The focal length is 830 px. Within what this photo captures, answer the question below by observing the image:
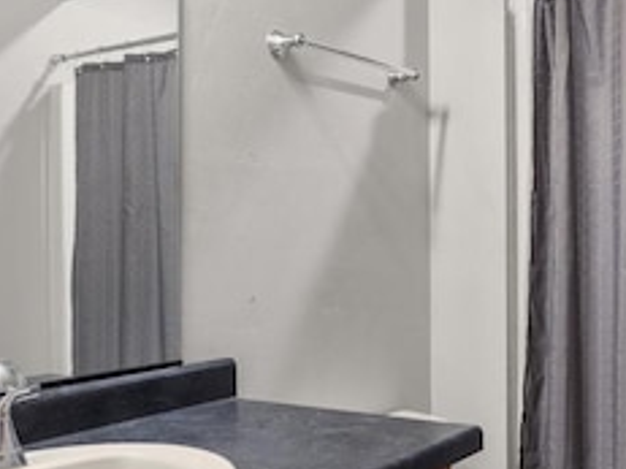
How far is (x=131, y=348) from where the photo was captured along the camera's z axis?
1.56 metres

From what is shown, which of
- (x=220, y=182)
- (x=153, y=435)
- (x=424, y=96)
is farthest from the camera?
(x=424, y=96)

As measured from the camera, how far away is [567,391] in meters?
2.03

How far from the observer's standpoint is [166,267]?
5.33ft

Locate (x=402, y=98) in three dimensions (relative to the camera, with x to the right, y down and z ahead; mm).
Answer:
(246, -359, 2210)

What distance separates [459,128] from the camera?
225cm

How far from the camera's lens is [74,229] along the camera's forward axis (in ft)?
4.96

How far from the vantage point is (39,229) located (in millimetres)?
1471

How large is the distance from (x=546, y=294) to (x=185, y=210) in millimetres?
974

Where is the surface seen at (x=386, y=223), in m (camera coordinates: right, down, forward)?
(0.20, -0.03, 2.15)

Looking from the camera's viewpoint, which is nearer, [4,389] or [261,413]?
[4,389]

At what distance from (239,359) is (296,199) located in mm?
378

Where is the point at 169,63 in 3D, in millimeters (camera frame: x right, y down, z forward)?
(-259, -321, 1643)

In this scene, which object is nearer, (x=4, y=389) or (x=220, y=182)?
(x=4, y=389)

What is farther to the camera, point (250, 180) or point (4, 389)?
point (250, 180)

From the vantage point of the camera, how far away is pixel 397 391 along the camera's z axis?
217cm

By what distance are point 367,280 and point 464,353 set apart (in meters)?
0.38

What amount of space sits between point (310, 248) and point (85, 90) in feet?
2.04

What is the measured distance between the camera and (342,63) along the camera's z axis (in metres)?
2.02

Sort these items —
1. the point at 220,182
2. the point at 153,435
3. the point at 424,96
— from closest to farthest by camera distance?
1. the point at 153,435
2. the point at 220,182
3. the point at 424,96

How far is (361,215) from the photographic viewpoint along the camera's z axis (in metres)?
2.07

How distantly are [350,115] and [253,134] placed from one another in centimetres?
33

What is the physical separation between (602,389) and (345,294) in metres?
0.69
